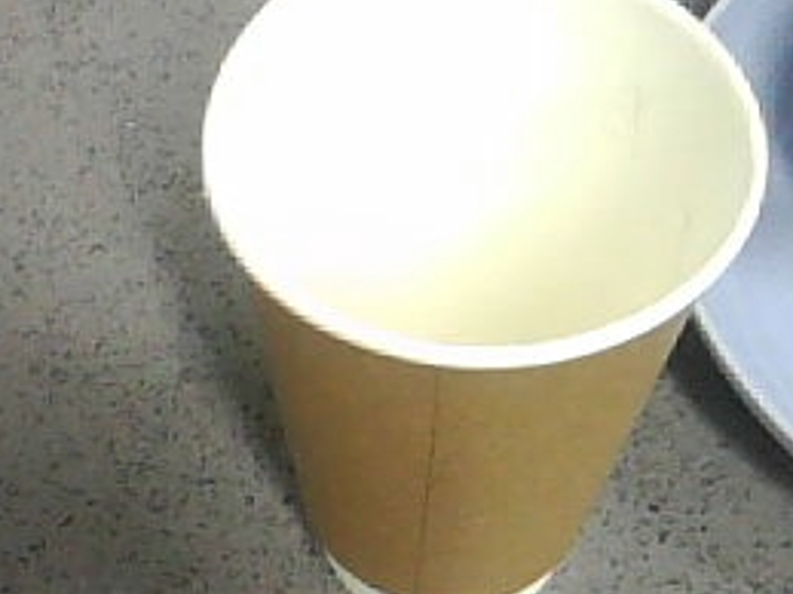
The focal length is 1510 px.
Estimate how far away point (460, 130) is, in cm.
29.0
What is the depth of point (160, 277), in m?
0.39
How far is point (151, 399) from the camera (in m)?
0.37
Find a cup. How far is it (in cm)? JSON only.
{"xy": [485, 157], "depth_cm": 29.2}
